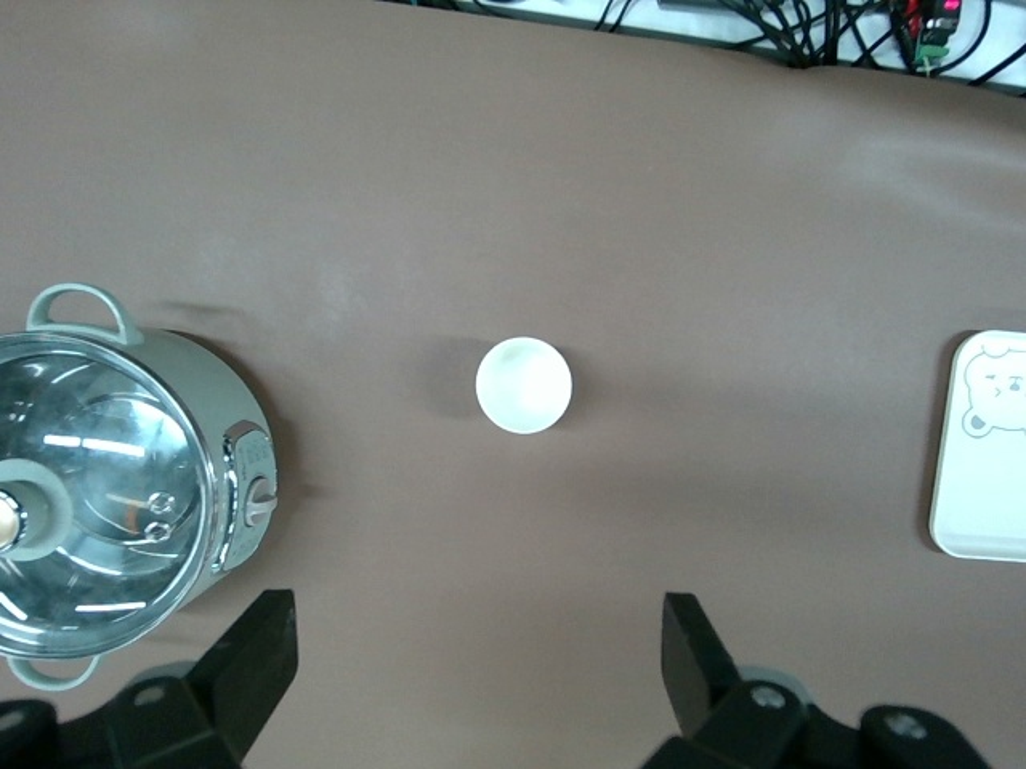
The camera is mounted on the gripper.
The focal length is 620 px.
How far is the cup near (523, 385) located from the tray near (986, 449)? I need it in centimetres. 46.1 centimetres
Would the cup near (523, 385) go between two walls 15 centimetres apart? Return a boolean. True
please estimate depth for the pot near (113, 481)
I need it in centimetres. 52.4 centimetres
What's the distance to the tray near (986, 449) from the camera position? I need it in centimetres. 59.6 centimetres
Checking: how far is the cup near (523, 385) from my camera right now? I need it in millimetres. 516 millimetres
